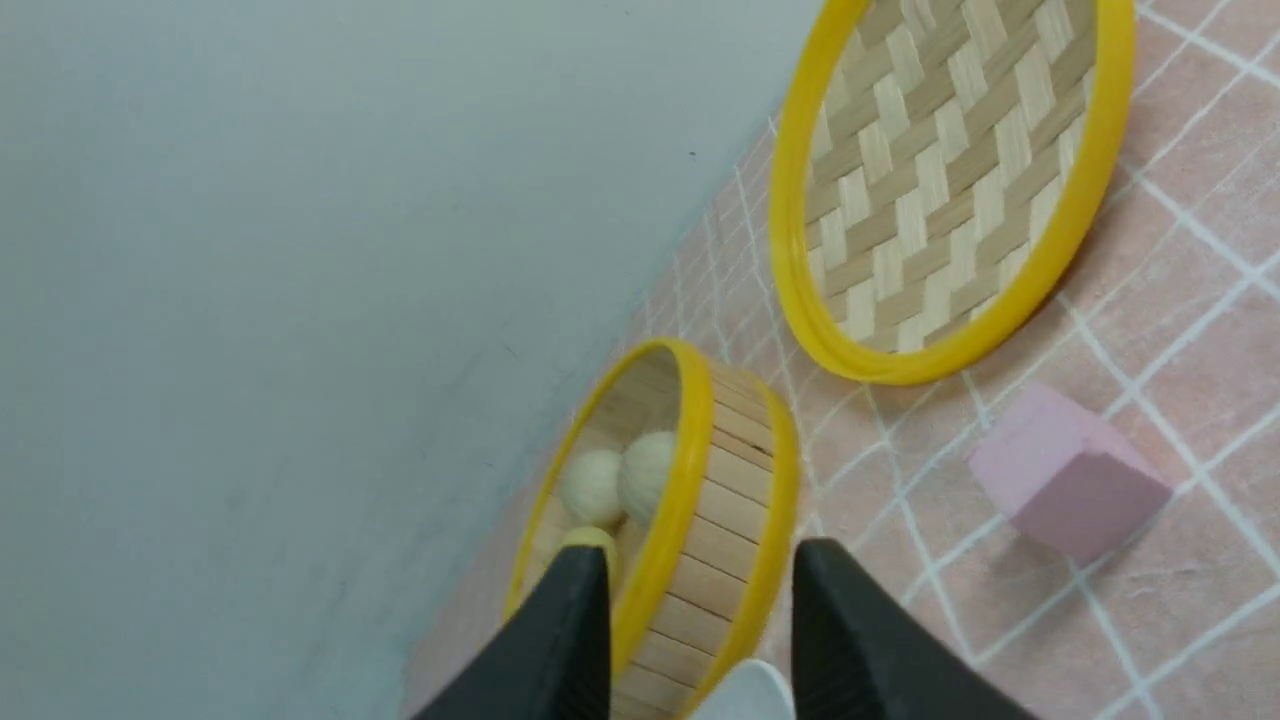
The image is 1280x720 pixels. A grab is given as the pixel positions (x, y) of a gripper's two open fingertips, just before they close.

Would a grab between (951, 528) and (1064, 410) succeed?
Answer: No

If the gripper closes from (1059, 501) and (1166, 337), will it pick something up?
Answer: No

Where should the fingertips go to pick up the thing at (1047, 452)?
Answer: [[1022, 548], [1155, 416]]

